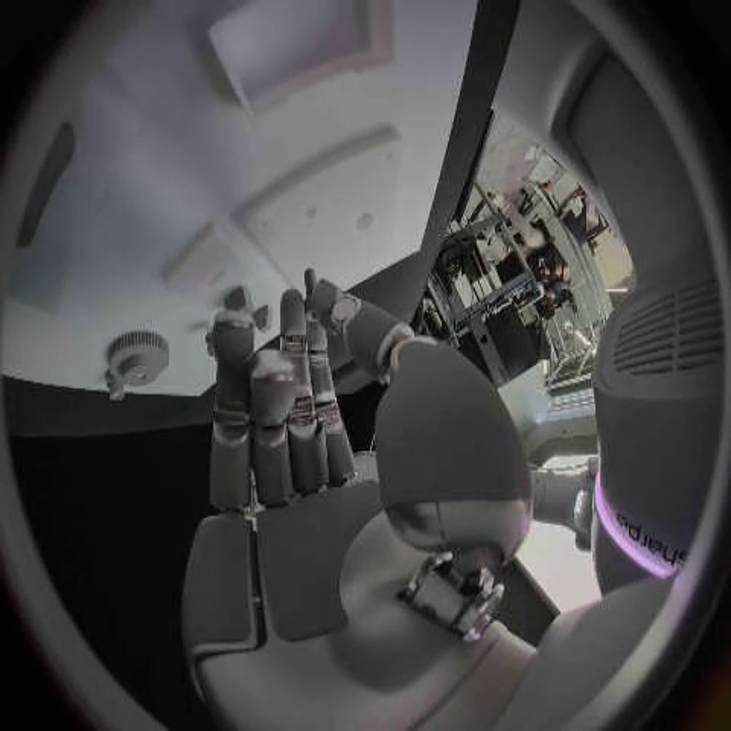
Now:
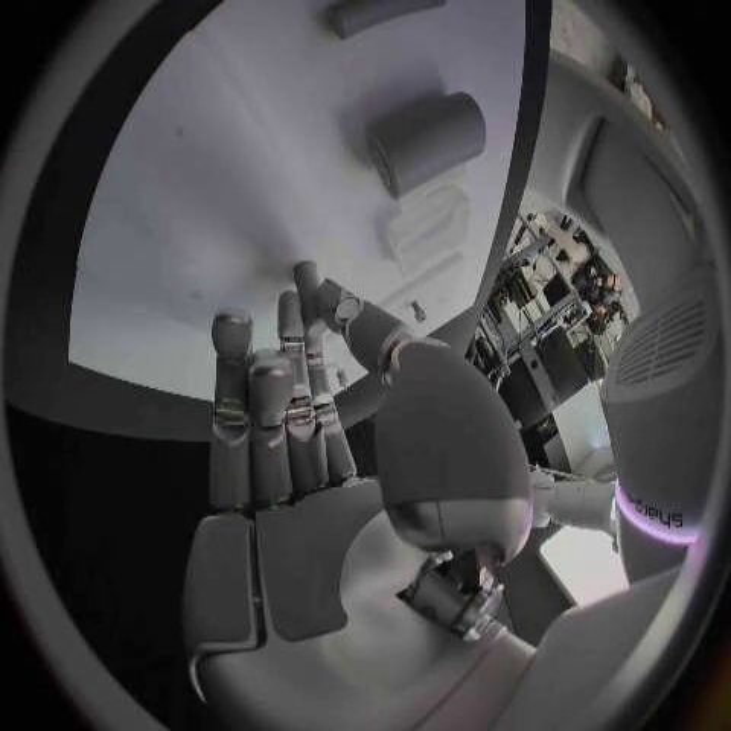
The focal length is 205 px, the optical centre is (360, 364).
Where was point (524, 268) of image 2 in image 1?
[479, 241]
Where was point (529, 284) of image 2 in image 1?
[483, 258]
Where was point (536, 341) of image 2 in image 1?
[487, 317]
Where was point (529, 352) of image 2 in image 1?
[479, 327]
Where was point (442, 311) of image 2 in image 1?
[371, 247]
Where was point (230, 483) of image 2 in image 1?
on the gripper
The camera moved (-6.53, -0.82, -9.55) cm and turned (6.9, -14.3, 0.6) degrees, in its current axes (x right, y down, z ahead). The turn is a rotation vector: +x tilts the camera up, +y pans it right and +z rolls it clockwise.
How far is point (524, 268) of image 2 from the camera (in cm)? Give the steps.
In image 1: (479, 241)
Lens distortion: too large to triangulate
Depth by eye ≈ 102.7 cm
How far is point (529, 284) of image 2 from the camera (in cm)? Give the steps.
In image 1: (483, 258)
Lens distortion: too large to triangulate
Depth by eye ≈ 101.0 cm
